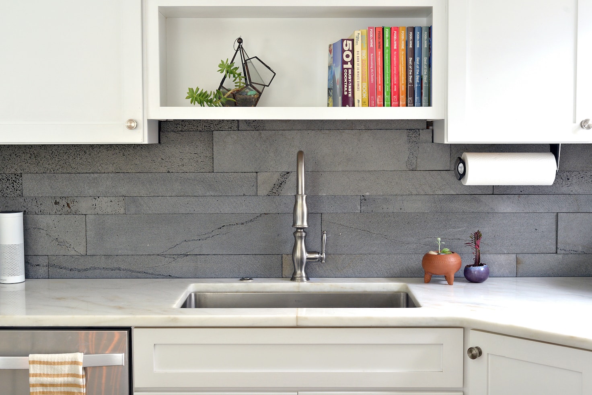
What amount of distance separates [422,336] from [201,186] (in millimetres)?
1006

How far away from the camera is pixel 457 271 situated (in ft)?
6.21

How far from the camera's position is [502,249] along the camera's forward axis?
1990 mm

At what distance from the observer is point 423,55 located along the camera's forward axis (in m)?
1.75

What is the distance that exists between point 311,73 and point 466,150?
0.68 m

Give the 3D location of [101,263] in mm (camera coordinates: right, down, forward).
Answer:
(-771, 263, 1993)

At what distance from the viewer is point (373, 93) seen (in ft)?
5.74

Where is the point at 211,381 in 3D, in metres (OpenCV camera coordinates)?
(-0.25, 0.54, 1.47)

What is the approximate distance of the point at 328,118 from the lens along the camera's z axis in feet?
5.63

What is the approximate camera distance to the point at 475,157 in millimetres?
1795

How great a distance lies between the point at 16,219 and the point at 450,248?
5.49 ft

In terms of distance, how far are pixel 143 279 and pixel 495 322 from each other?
1.29m

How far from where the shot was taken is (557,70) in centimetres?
166

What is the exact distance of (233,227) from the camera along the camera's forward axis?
199cm

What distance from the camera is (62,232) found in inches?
78.4

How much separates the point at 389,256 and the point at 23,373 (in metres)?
1.31

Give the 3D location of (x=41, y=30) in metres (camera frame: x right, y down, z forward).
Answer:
(-0.84, -0.55, 1.66)

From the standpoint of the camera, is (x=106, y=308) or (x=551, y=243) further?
(x=551, y=243)

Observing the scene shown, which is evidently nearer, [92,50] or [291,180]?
[92,50]

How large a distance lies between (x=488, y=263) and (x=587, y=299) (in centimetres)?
40
